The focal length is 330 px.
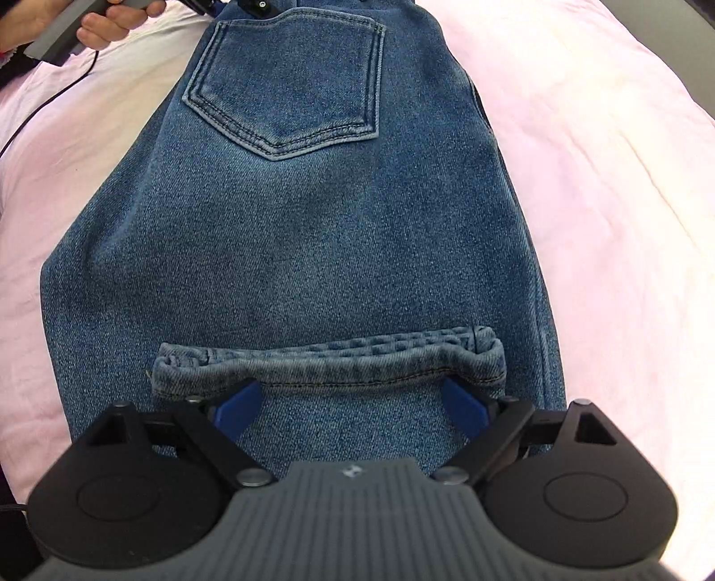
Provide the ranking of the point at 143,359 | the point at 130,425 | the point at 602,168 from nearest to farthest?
the point at 130,425, the point at 143,359, the point at 602,168

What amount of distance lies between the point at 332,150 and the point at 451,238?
8.0 centimetres

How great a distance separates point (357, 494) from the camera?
5.3 cm

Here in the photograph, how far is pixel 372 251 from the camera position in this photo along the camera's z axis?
161 millimetres

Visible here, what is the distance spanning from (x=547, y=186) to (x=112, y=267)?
0.833 feet

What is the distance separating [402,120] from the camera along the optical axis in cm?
18.2

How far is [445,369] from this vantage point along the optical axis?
134 millimetres

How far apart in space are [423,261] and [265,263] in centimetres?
7.6

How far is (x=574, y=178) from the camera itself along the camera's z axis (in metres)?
0.188

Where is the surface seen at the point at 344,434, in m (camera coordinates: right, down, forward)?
(-0.003, 0.055, 0.132)

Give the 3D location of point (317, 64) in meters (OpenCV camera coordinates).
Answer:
(-0.023, -0.159, 0.182)

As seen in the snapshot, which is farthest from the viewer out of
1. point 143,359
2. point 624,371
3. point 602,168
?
point 602,168

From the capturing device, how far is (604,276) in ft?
0.546

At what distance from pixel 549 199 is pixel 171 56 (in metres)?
0.314

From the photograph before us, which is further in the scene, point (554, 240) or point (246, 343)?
point (554, 240)

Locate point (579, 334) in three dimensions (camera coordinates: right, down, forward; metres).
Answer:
(0.125, 0.017, 0.154)

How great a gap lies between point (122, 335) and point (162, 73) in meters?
0.213

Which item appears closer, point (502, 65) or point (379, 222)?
point (379, 222)

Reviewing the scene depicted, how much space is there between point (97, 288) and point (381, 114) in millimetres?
186

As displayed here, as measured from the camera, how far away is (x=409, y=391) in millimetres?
134

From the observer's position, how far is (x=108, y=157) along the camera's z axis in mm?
162

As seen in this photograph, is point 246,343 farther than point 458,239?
No

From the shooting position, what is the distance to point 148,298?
135mm
